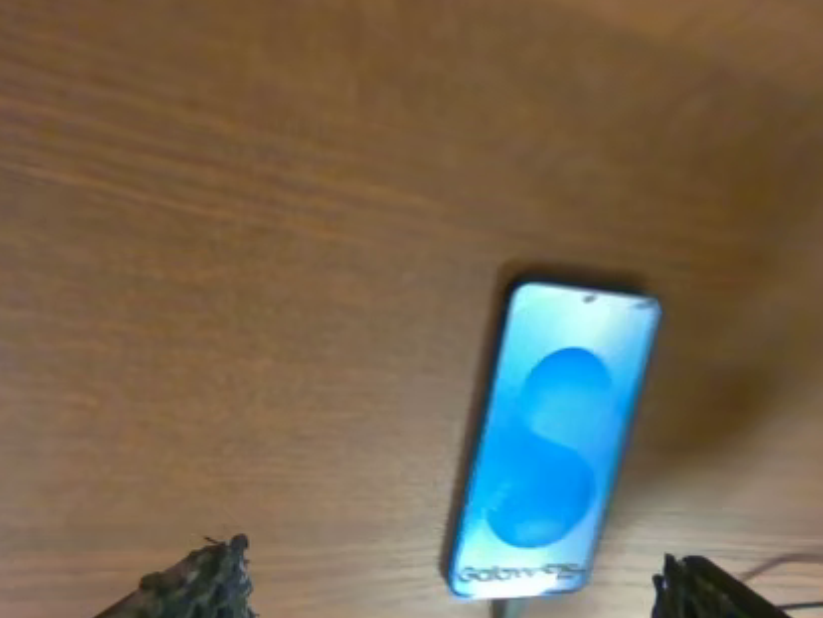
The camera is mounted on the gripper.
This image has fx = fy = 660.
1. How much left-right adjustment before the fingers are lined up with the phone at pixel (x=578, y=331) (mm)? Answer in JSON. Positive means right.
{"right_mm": 49}
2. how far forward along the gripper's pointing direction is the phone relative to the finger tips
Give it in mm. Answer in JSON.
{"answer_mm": 189}
